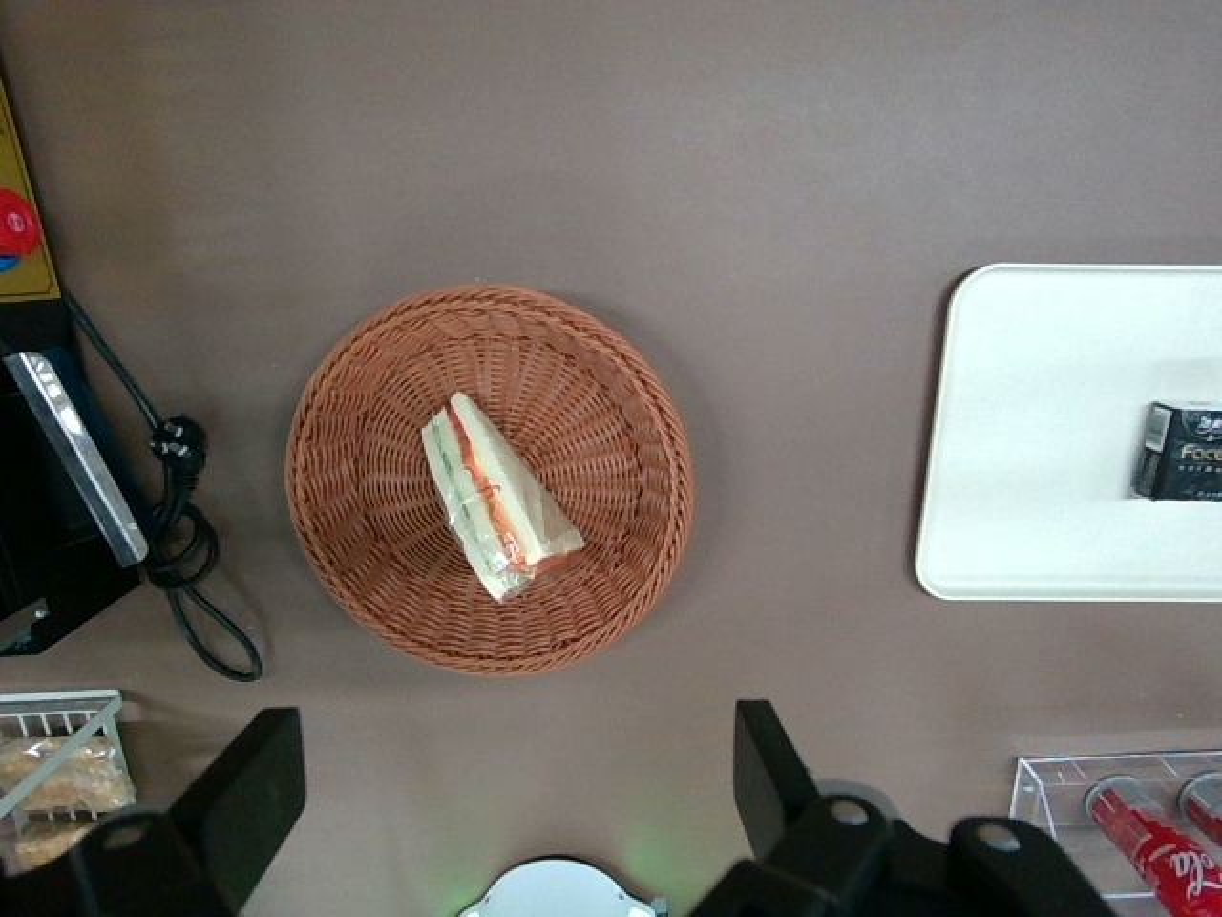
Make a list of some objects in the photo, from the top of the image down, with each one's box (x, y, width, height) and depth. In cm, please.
white tray: [916, 264, 306, 338]; 55.4 cm
round wicker basket: [286, 287, 407, 387]; 55.5 cm
wrapped sandwich: [422, 394, 162, 208]; 47.6 cm
white plastic basket: [0, 690, 128, 181]; 63.7 cm
packaged bread: [0, 736, 136, 76]; 63.2 cm
red soda can: [1086, 776, 136, 141]; 56.7 cm

